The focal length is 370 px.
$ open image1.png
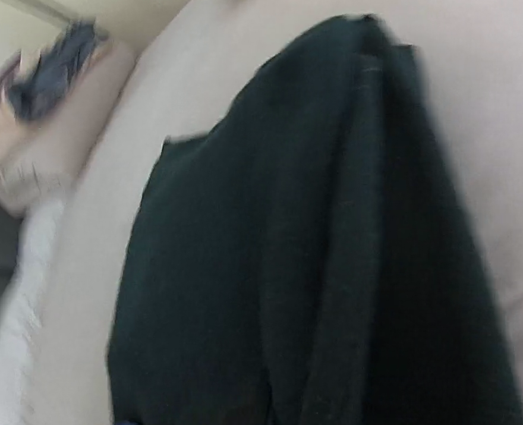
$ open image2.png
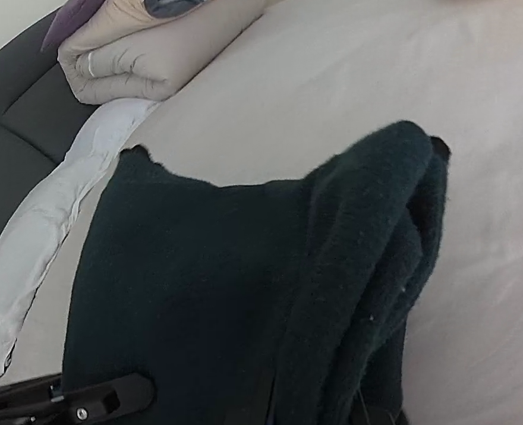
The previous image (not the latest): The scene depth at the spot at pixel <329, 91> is eighteen centimetres.
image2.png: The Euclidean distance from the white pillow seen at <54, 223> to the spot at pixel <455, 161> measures ninety-two centimetres.
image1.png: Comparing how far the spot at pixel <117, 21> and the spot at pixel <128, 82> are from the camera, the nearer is the spot at pixel <128, 82>.
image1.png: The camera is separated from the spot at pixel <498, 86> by sixteen centimetres.
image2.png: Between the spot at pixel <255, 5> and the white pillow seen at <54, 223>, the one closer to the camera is the white pillow seen at <54, 223>.
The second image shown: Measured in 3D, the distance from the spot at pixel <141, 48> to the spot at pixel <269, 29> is thirty-nine centimetres.
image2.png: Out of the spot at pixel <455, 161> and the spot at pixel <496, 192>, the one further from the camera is the spot at pixel <455, 161>.
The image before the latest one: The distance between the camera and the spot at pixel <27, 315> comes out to ninety-five centimetres.
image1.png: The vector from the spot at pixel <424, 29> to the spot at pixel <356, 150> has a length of sixteen centimetres.
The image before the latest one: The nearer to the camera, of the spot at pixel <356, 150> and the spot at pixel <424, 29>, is the spot at pixel <356, 150>.
